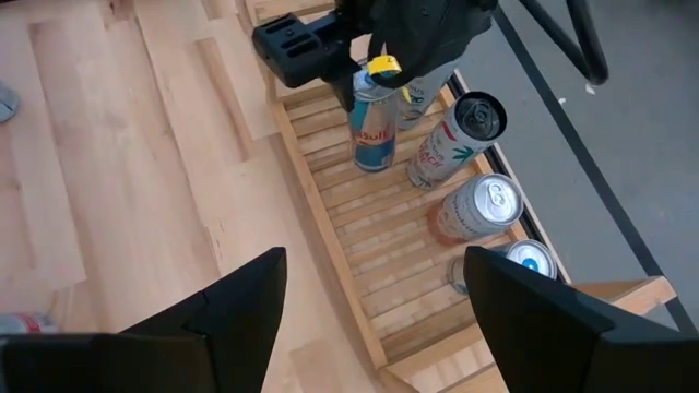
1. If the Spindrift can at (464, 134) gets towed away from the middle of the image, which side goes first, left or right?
right
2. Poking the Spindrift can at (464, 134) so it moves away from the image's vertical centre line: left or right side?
left
